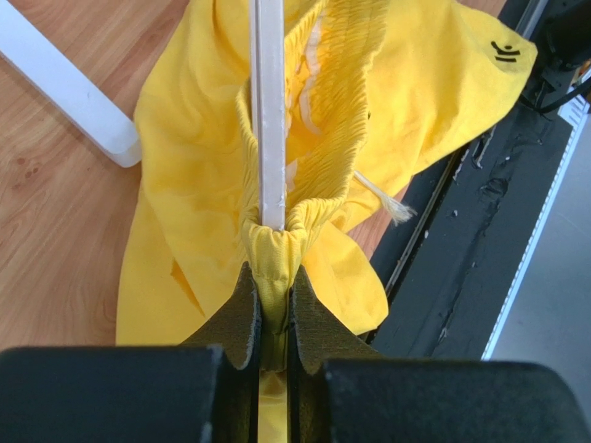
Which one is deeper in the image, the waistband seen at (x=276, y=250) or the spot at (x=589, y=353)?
The spot at (x=589, y=353)

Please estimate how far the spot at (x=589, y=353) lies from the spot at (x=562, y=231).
14.2 centimetres

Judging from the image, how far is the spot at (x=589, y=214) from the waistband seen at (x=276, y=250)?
51.9 centimetres

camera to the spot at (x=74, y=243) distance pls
28.6 centimetres

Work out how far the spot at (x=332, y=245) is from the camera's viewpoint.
31.7 centimetres

